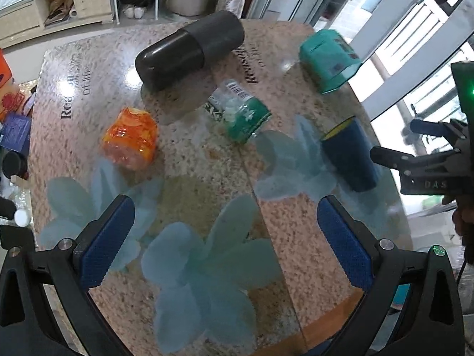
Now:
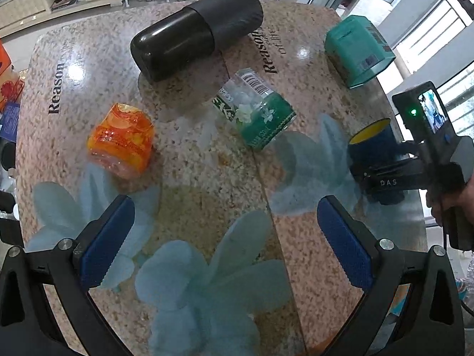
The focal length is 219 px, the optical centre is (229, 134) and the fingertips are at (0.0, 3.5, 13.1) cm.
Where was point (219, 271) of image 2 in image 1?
[214, 248]
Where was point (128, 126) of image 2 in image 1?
[138, 124]
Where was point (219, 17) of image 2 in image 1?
[208, 38]
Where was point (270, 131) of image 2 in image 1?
[251, 127]
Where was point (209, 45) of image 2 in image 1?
[200, 61]
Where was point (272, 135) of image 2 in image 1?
[253, 130]
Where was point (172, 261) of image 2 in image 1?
[173, 242]
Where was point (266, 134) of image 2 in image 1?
[247, 129]
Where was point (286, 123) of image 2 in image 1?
[264, 120]
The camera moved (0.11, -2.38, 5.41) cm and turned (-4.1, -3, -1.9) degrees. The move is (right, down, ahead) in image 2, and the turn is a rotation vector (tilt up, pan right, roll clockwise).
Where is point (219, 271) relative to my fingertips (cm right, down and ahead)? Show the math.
Same point in image 1: (214, 248)
Lens distortion: too large to triangulate
Depth by eye: about 20.8 cm
Right of the camera: about -1.1 cm
Down from the camera: about 15.0 cm
Offset = (right, down, depth) - fingertips = (-1.1, 15.0, 20.8) - (0.0, 3.5, 13.1) = (-1.1, 11.5, 7.7) cm
Between the fingers? no
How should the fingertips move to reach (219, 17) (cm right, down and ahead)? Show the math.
Same point in image 1: (208, 38)
Lens distortion: too large to triangulate
Depth by eye: about 24.1 cm
Right of the camera: about -1.2 cm
Down from the camera: about -14.3 cm
Offset = (right, down, depth) - fingertips = (-1.2, -14.3, 24.1) - (0.0, 3.5, 13.1) = (-1.2, -17.8, 11.0) cm
Between the fingers? no
